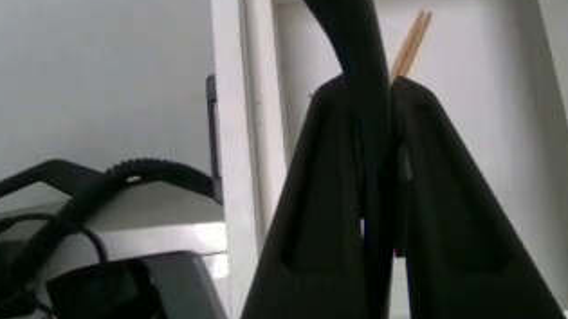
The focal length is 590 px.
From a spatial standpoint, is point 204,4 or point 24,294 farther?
point 204,4

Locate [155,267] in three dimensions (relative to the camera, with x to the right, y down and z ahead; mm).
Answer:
(-138, 117, 658)

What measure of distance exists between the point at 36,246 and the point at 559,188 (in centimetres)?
52.5

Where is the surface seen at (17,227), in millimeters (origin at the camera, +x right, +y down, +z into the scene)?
(-284, 72, 654)

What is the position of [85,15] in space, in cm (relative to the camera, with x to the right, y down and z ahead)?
(-32.7, -23.9, 97.5)

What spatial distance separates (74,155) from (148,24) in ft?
0.78

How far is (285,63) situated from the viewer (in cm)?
53.5

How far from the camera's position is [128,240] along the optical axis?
0.65 meters

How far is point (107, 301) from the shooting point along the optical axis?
0.69 m

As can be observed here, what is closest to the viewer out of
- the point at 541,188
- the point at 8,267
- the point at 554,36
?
the point at 554,36

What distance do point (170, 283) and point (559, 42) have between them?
0.48 m

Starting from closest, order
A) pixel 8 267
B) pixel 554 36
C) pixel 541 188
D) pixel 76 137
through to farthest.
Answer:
pixel 554 36 → pixel 541 188 → pixel 8 267 → pixel 76 137

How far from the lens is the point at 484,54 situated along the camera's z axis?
51.2cm

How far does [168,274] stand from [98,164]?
0.34 meters

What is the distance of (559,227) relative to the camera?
479 mm

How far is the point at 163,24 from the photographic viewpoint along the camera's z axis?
0.95 meters

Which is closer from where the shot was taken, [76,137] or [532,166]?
[532,166]

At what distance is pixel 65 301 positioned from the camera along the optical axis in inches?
26.72

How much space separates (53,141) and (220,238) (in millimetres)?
435

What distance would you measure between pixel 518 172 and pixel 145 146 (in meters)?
0.60

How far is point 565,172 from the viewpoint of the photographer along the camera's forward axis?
0.49m

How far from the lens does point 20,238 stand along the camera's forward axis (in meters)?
0.65

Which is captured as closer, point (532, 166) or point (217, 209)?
point (532, 166)
